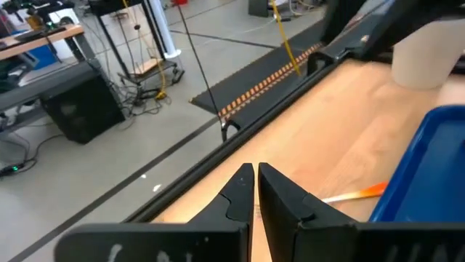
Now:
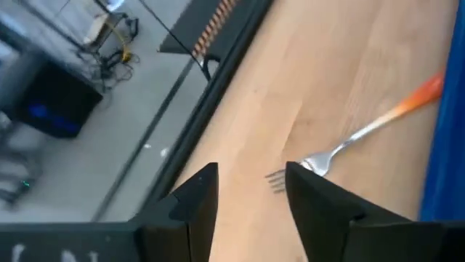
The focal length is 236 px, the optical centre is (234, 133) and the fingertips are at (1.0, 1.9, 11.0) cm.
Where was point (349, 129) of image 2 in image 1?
[322, 194]
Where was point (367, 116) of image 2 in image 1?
[336, 190]
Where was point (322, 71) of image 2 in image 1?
[316, 154]
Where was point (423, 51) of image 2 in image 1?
[383, 164]
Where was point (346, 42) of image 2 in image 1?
[338, 142]
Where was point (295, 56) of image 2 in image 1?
[301, 139]
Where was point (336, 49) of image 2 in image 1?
[330, 144]
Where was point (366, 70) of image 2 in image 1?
[345, 163]
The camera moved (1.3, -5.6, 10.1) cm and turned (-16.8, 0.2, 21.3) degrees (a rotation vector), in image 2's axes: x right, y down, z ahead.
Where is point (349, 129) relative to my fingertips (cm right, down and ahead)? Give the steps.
Same point in image 1: (322, 194)
Lens distortion: small
Corrected for the turn = (322, 194) rotated by (16.8, -0.2, -21.3) degrees = (323, 90)
Disparity in y = 90 - 129 = -39 px
Pixels from centre = 90 - 133 = -43 px
Depth = (focal length * move down - pixels from centre * move ahead) / disparity = (236 * (-5.6) - (-43) * 10.1) / (-39) = (-1321.6 - (-434.3)) / (-39) = -887.3 / (-39) = 22.8 cm
Right of the camera = (x - centre x) * depth / focal length = (349 - 234) * 22.8 / 236 = 11.1 cm
Down from the camera = (y - centre y) * depth / focal length = (129 - 133) * 22.8 / 236 = -0.4 cm
From the fingertips = (right, down, depth) - fingertips = (11.1, -0.4, 22.8) - (1.0, 1.9, 11.0) = (10.1, -2.3, 11.8) cm
If I closed now, would that point be between the fingertips? no
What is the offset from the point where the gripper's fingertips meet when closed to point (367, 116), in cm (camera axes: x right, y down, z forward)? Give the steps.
Same point in image 1: (336, 190)
Lens distortion: small
Corrected for the turn = (336, 190) rotated by (16.8, -0.2, -21.3) degrees = (336, 81)
Disparity in y = 81 - 116 = -35 px
Pixels from centre = 81 - 133 = -52 px
Depth = (focal length * move down - pixels from centre * move ahead) / disparity = (236 * (-5.6) - (-52) * 10.1) / (-35) = (-1321.6 - (-525.2)) / (-35) = -796.4 / (-35) = 22.8 cm
Right of the camera = (x - centre x) * depth / focal length = (367 - 234) * 22.8 / 236 = 12.8 cm
Down from the camera = (y - centre y) * depth / focal length = (116 - 133) * 22.8 / 236 = -1.6 cm
From the fingertips = (right, down, depth) - fingertips = (12.8, -1.6, 22.8) - (1.0, 1.9, 11.0) = (11.8, -3.5, 11.8) cm
If I closed now, would that point be between the fingertips? no
